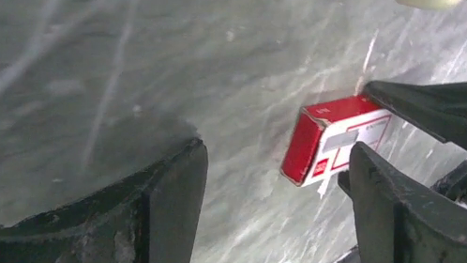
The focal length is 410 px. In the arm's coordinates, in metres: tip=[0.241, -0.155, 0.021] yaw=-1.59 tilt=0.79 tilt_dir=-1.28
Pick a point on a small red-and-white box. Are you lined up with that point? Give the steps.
Small red-and-white box: pixel (344, 122)
Where the gripper would land, going straight down: (241, 117)
Offset right in the picture ≈ 0.049 m
Offset up in the picture ≈ -0.024 m
Picture right, in the arm's axes = (cos(yaw), sin(yaw)) = (cos(-1.59), sin(-1.59)) = (-0.019, -1.000)
Picture up, in the arm's axes = (-sin(yaw), cos(yaw)) = (1.000, -0.019)
Move = offset right * picture right + offset up * picture up = 0.049 * (-0.019, -1.000) + (-0.024) * (1.000, -0.019) = (-0.025, -0.049) m
Goal = tip + move = (0.241, -0.155) + (-0.025, -0.049) = (0.216, -0.204) m
Distance to move = sqrt((-0.025)^2 + (-0.049)^2) = 0.055 m
Lined up (within 0.02 m)? 0.055 >= 0.02, so no
